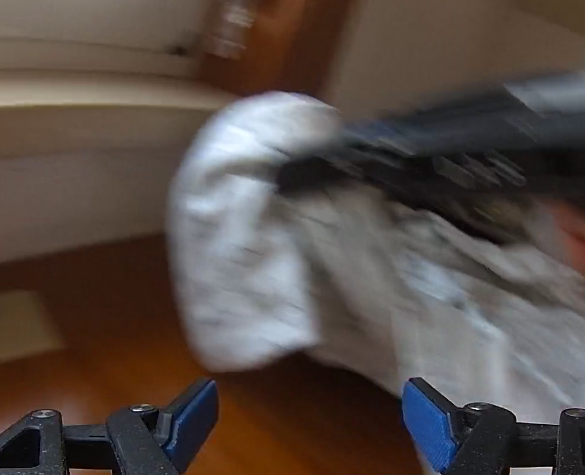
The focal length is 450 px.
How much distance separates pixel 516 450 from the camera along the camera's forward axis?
8.1 centimetres

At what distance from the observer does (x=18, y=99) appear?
0.226m

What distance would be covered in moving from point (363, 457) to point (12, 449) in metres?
0.192

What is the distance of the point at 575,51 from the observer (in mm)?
761

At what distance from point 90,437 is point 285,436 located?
15.8 centimetres

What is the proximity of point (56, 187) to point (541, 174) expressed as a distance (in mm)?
274

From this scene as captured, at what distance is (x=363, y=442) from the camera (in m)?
0.231

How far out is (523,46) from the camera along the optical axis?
32.45 inches

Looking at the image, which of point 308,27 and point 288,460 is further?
point 308,27

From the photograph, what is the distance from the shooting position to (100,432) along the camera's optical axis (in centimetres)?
8.6

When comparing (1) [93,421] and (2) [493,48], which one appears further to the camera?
(2) [493,48]

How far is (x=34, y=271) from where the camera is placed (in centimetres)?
27.2

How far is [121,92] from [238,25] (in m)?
0.138

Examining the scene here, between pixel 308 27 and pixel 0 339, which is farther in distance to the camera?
pixel 308 27

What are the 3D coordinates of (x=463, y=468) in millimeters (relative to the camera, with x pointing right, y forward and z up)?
(31, 69, -41)

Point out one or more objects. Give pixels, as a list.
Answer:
- white patterned garment (302, 252)

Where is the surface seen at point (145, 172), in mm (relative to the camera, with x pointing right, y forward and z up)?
(-111, 329, 50)

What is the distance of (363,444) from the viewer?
229 mm
